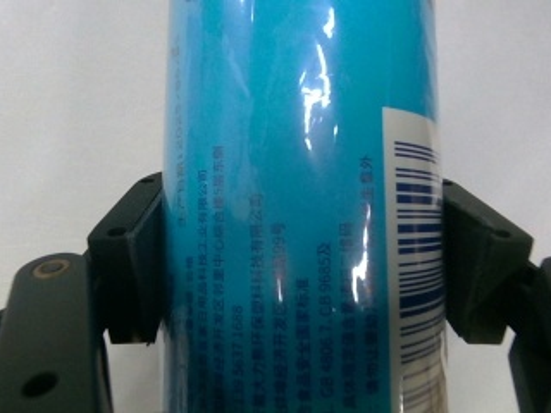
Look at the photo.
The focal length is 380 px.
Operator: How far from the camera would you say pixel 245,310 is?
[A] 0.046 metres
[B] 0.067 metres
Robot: [B]
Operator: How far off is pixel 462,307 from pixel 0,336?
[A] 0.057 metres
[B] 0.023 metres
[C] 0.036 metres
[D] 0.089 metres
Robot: [D]
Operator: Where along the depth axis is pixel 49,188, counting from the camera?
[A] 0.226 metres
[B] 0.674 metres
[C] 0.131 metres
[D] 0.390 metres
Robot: [C]
